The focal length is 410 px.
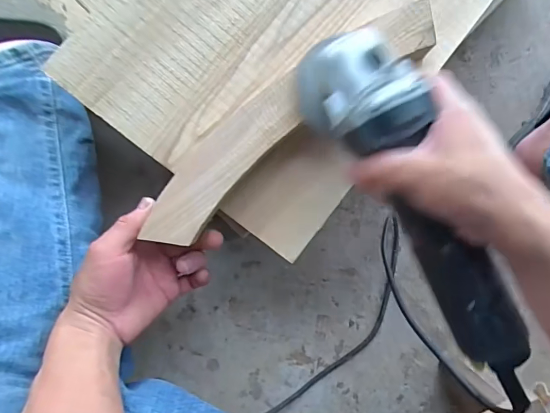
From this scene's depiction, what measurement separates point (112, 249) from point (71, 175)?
0.127m

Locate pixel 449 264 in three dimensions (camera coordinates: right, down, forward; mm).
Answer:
(123, 40, 278)

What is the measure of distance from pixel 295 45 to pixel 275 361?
39.5 centimetres

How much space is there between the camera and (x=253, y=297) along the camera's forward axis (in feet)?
1.842

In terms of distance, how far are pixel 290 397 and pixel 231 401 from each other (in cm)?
7.8

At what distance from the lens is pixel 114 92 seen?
0.416 meters

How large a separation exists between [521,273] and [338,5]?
1.025ft

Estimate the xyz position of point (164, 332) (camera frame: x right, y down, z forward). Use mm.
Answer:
(-141, 164, 563)

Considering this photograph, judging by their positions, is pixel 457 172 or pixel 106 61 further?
pixel 106 61

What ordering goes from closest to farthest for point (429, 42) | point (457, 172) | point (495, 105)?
point (457, 172)
point (429, 42)
point (495, 105)

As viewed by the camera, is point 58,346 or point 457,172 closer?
point 457,172

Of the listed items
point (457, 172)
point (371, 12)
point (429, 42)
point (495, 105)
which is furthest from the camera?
point (495, 105)

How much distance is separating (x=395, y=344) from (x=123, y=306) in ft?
1.176

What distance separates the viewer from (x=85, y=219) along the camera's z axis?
1.433 feet

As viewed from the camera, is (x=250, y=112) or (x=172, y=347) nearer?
(x=250, y=112)

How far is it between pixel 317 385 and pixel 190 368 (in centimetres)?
16.8

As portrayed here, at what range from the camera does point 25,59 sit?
0.488m

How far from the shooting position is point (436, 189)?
25.0 centimetres

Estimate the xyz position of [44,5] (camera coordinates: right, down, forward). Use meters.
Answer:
(-0.302, -0.266, 0.579)

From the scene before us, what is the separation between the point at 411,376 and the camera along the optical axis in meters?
0.552

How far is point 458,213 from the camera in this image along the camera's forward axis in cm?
24.9

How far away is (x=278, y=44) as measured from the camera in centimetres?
41.1

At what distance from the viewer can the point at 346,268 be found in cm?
56.0
